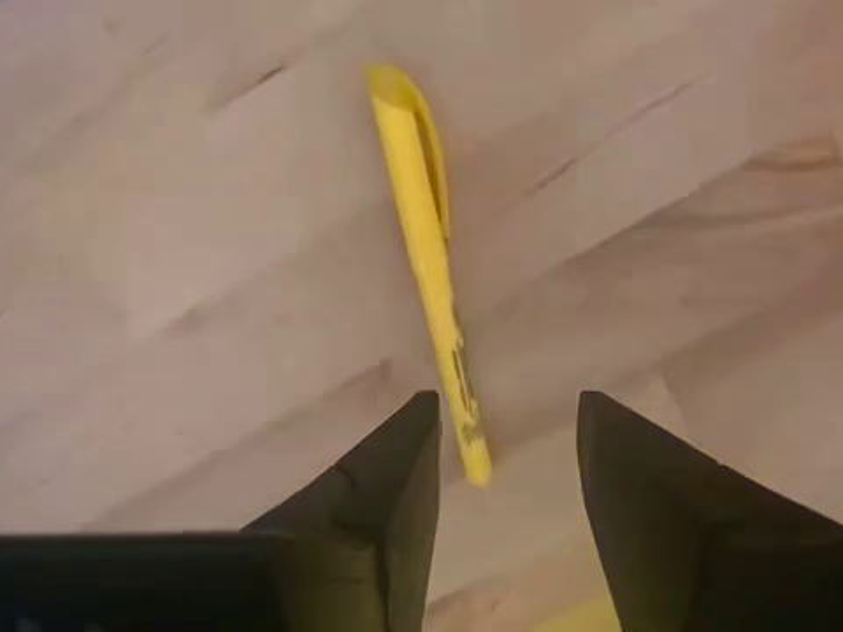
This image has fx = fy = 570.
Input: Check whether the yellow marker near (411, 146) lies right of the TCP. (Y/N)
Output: N.
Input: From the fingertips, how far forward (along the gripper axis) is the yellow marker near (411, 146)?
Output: 7.8 centimetres.
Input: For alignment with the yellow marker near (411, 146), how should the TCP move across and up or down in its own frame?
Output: Left by 2.4 centimetres; up by 4.5 centimetres.
